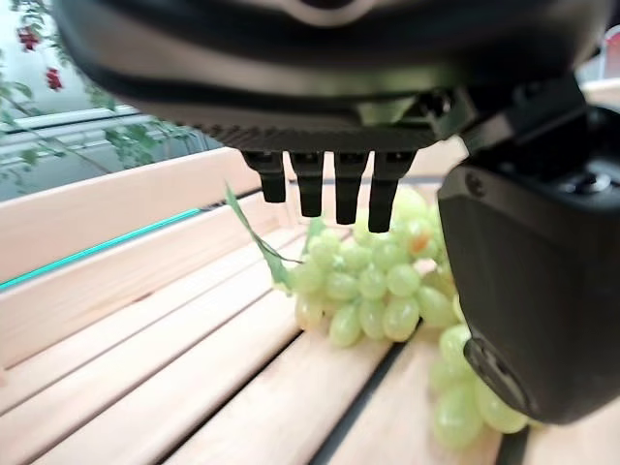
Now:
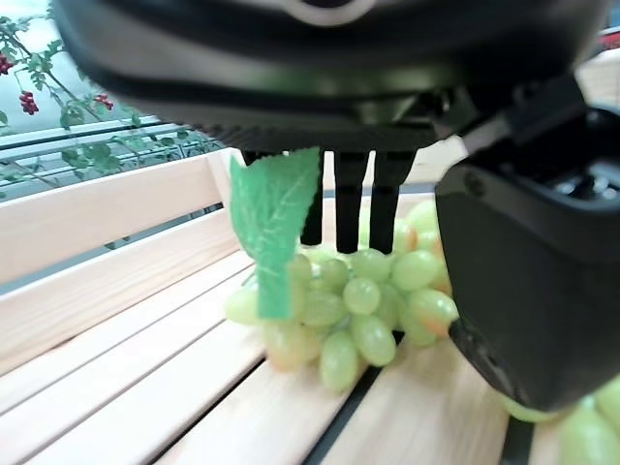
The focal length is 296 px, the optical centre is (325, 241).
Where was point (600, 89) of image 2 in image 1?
out of view
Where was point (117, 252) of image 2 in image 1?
[185, 225]
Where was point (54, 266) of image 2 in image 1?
[138, 234]
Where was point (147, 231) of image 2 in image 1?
[208, 208]
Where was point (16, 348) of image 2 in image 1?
[108, 300]
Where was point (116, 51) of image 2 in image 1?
on the gripper
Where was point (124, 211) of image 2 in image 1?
[191, 190]
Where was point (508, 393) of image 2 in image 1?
on the gripper
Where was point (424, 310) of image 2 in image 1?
hidden
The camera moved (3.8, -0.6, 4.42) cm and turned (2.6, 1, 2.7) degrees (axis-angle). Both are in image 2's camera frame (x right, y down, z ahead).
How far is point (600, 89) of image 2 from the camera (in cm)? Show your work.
In image 1: out of view, so can't triangulate
Estimated depth ~ 14.8 cm
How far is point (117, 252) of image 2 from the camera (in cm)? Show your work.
In image 1: (185, 225)
Lens distortion: small
With the camera's turn undone = (185, 225) rotated by (-2.6, -1, -2.7) degrees = (178, 245)
Disparity in x = 178 - 117 = 61 px
Pixels from centre = 178 - 325 = -147 px
Depth = (focal length * move right - pixels from centre * move ahead) / disparity = (296 * 3.8 - (-147) * 4.42) / 61 = (1124.8 - (-649.74)) / 61 = 1774.54 / 61 = 29.1 cm
